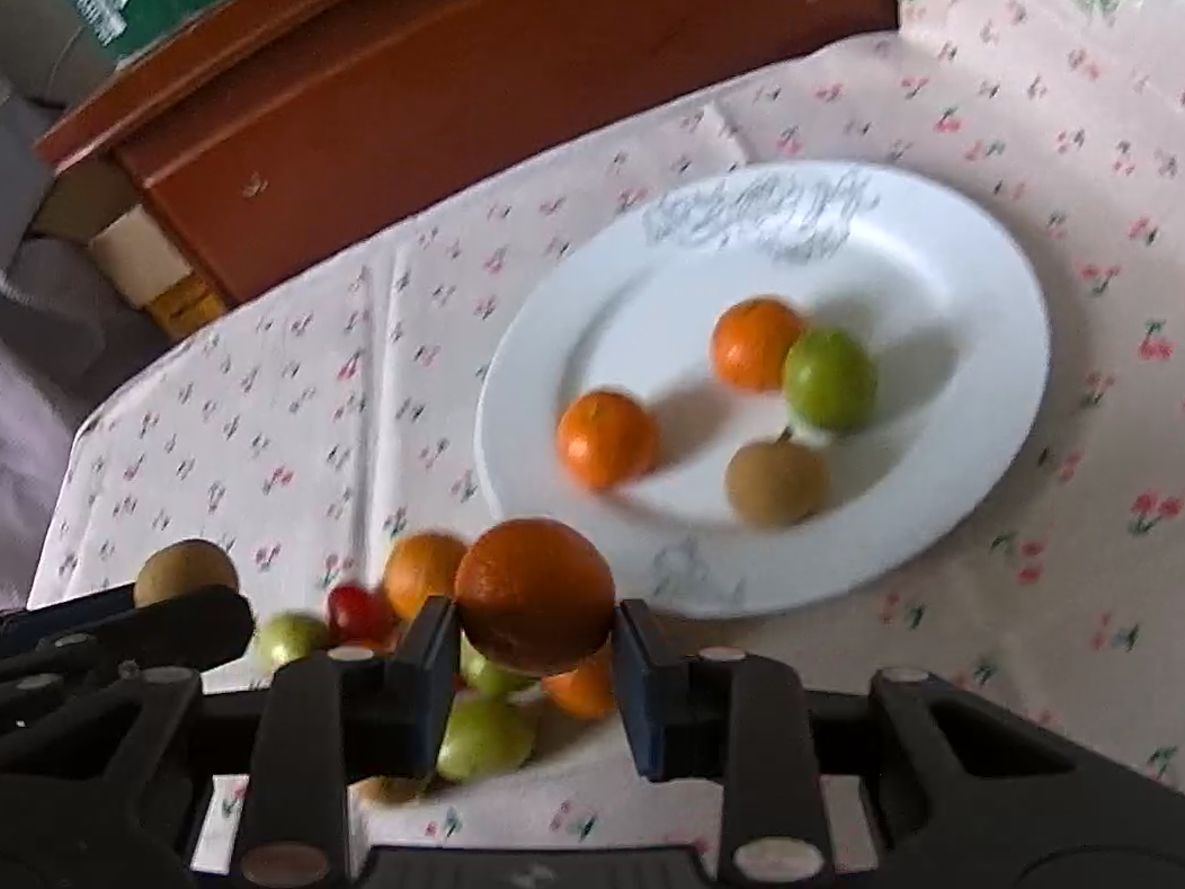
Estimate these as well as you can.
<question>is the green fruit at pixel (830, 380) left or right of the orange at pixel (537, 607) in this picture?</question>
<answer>right</answer>
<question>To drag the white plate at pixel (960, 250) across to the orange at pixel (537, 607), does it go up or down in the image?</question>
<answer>down</answer>
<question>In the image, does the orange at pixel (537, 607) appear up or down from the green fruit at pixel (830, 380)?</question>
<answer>down</answer>
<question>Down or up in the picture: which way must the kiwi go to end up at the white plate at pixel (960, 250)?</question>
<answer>up</answer>
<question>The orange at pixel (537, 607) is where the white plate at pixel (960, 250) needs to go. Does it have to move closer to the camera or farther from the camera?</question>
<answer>closer</answer>
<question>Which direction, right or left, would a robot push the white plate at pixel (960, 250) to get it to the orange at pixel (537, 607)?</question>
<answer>left</answer>
